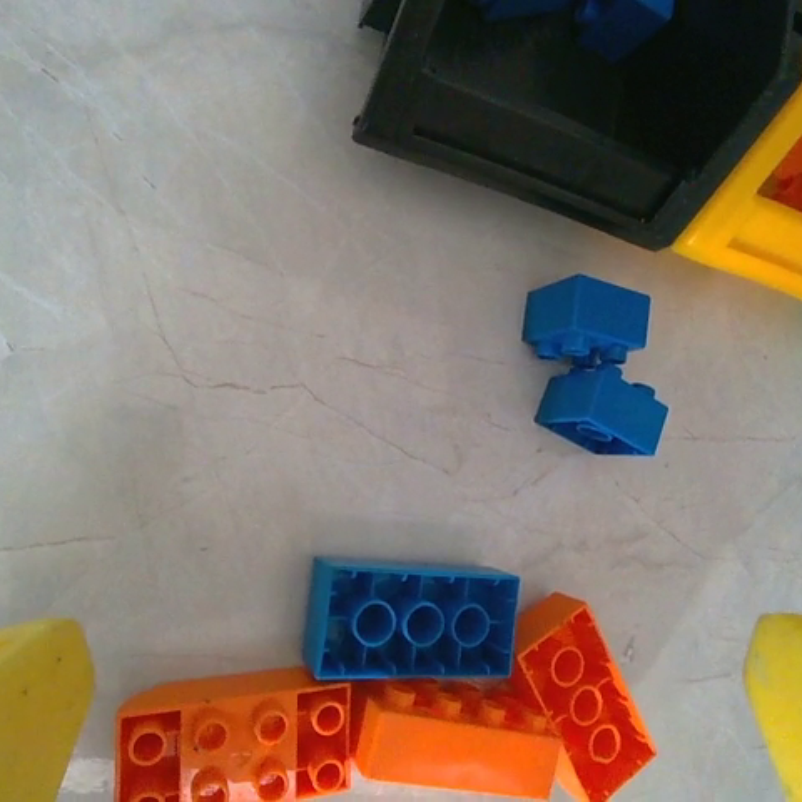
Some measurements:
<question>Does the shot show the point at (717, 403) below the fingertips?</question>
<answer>No</answer>
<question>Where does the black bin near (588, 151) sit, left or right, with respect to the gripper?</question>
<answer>Right</answer>
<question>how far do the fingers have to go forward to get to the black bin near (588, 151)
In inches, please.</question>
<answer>About 6.0 inches</answer>
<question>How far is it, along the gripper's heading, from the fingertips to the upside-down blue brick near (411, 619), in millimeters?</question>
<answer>About 87 millimeters</answer>
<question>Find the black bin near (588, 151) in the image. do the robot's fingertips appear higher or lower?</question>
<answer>Lower</answer>
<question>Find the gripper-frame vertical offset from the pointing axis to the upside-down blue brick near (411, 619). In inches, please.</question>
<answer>Down 3.1 inches</answer>
